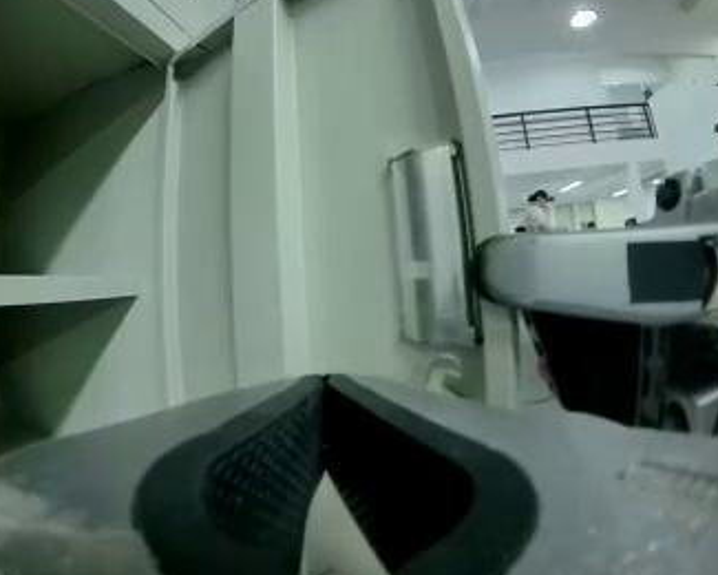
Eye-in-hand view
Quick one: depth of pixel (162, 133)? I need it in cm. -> 25.7
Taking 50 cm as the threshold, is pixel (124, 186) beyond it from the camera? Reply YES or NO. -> NO
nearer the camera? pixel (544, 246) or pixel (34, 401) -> pixel (544, 246)
